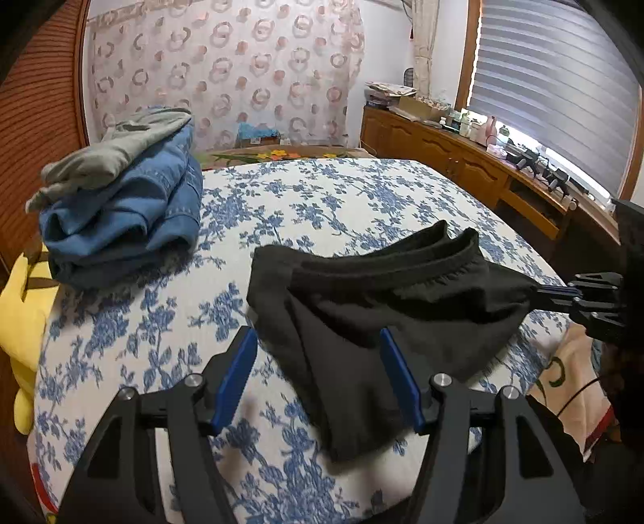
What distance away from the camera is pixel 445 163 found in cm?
137.4

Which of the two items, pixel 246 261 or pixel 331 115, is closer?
pixel 246 261

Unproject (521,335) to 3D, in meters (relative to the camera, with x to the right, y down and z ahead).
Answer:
(0.210, 0.070, 0.186)

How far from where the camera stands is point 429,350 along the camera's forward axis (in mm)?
151

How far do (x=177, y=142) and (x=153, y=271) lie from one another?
0.163m

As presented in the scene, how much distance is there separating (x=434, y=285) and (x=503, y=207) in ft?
4.623

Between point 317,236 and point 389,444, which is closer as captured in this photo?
point 389,444

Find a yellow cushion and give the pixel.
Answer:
[20, 319]

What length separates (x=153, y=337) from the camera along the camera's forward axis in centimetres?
15.5

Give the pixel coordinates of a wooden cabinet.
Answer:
(463,161)

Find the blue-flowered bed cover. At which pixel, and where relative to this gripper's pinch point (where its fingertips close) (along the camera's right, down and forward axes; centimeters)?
(322,194), offset (0.4, -13.8, 20.8)

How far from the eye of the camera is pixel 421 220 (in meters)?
0.317

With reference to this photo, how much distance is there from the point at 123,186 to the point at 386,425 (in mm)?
265

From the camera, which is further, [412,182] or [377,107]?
[377,107]

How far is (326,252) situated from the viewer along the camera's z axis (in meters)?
0.247

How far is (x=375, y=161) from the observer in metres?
0.477

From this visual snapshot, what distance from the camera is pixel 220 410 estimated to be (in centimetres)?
6.3

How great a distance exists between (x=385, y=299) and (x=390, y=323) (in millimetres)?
18

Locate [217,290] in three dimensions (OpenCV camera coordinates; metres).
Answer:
(-0.087, 0.019, 0.198)

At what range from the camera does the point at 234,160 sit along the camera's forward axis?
115.1cm
